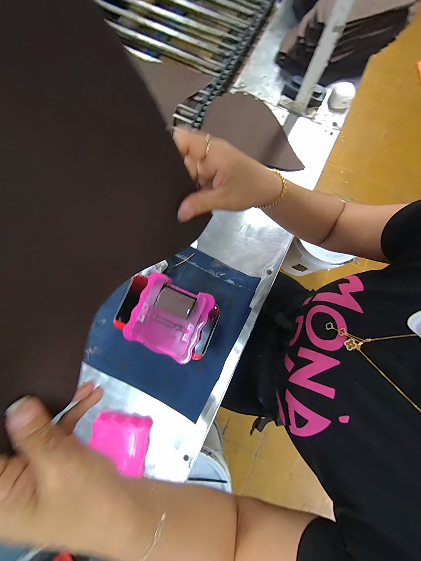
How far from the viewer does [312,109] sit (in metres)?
0.525

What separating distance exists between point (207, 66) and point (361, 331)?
756 millimetres

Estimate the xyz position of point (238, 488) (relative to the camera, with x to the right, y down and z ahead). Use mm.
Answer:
(129, 967, 951)

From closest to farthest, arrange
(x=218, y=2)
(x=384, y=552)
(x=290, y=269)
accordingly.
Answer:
(x=384, y=552)
(x=218, y=2)
(x=290, y=269)

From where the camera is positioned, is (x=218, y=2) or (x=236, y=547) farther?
(x=218, y=2)

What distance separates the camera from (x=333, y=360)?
8.96 inches

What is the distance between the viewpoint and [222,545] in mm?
222

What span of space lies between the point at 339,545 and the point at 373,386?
0.408ft

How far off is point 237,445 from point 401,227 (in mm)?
1253

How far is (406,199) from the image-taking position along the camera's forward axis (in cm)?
129.6

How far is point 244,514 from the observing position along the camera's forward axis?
0.246 m

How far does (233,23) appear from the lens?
588mm

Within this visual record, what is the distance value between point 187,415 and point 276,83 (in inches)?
32.62

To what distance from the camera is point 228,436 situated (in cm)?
107.8

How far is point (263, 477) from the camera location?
1.004 m

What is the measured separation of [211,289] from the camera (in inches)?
17.24

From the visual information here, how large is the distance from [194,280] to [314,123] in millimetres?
509

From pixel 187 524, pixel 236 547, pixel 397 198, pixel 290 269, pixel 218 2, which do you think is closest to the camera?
pixel 187 524

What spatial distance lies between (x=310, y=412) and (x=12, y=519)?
0.819 ft

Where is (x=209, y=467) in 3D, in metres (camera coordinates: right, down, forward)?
(-0.003, 0.664, 0.726)

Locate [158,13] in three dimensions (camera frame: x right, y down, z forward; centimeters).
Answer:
(-14.8, -76.4, 58.5)

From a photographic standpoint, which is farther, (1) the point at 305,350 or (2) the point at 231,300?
(2) the point at 231,300

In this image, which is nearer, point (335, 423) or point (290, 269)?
point (335, 423)
